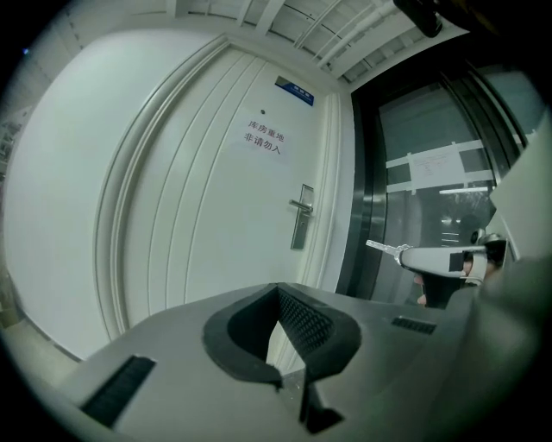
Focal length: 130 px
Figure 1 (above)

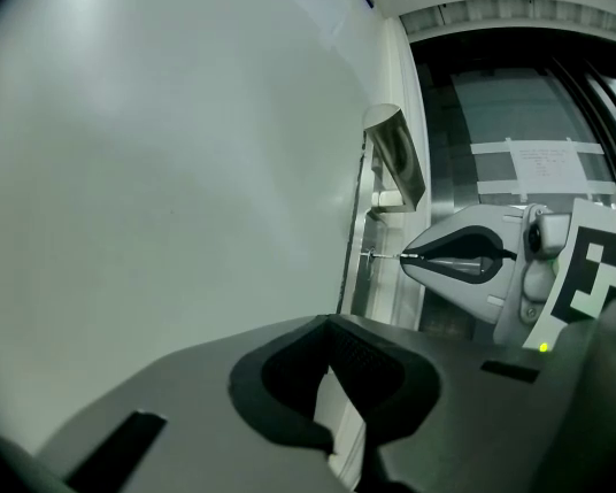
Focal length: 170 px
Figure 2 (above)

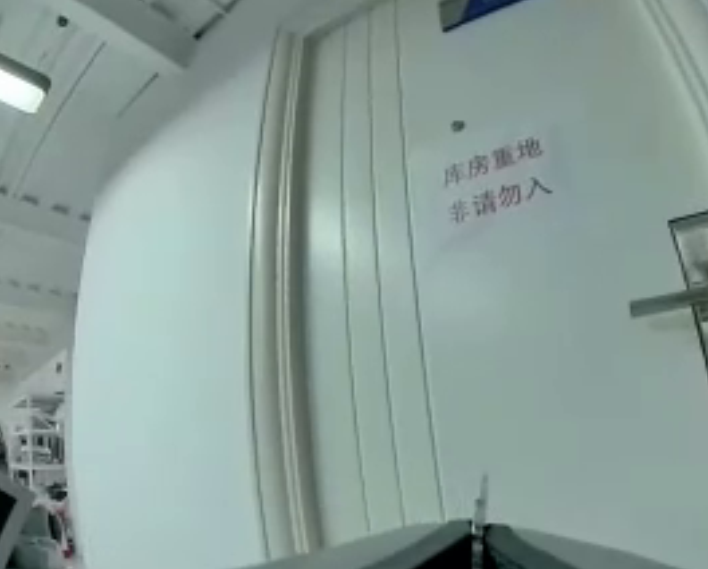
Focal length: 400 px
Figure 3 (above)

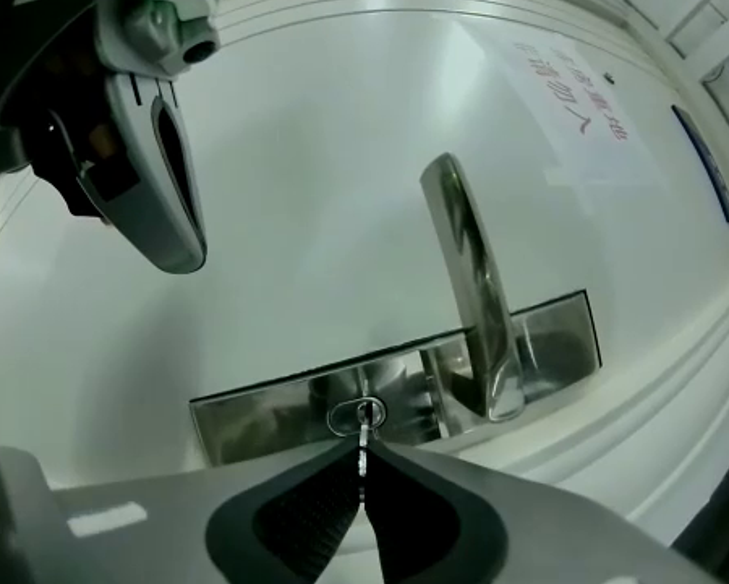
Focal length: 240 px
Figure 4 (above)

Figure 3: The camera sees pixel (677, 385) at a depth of 408 millimetres.
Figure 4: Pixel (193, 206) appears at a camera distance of 104 millimetres.
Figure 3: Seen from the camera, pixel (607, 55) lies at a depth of 582 millimetres.
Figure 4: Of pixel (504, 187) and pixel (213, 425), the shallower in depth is pixel (213, 425).
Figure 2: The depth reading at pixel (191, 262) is 74 millimetres.
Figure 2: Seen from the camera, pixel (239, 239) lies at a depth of 93 millimetres.
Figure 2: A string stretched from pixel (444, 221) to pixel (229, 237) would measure 170 millimetres.
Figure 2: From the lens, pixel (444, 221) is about 128 millimetres away.
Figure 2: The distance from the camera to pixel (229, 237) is 88 millimetres.
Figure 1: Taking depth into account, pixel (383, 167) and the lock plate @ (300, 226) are 734 millimetres apart.
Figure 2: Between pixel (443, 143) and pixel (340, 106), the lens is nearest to pixel (340, 106).
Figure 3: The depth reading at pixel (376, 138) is 884 millimetres.
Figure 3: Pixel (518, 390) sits 557 millimetres from the camera.
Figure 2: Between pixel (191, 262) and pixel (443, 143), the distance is 772 millimetres.
